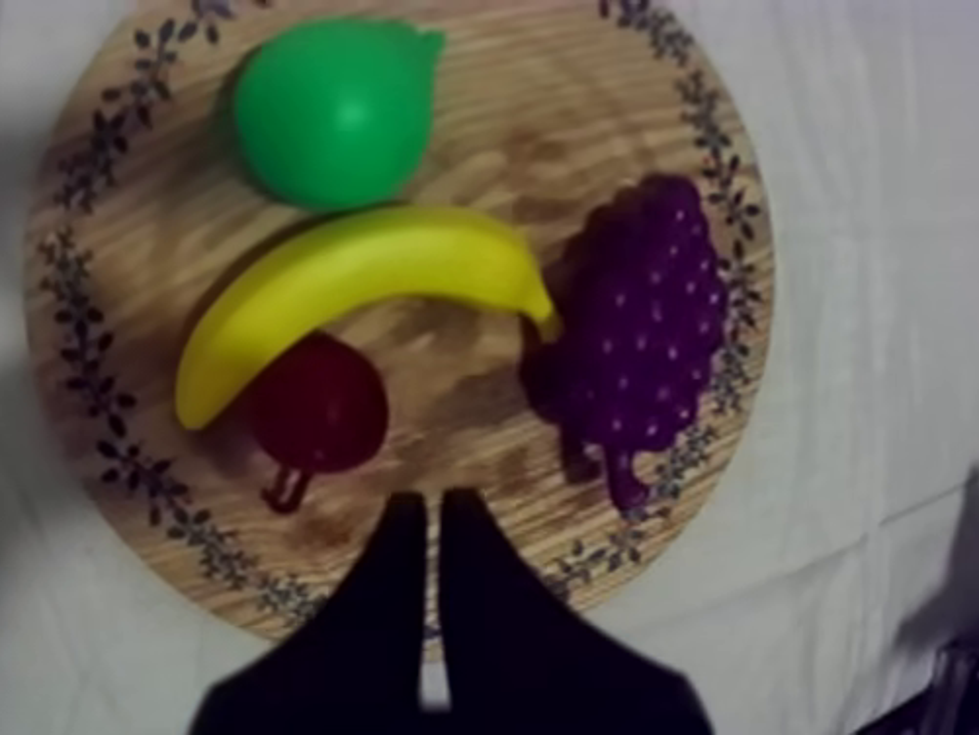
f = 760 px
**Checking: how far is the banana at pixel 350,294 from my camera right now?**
26.3 centimeters

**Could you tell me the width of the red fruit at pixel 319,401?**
5.0 centimeters

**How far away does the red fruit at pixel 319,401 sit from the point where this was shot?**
26.3 centimeters

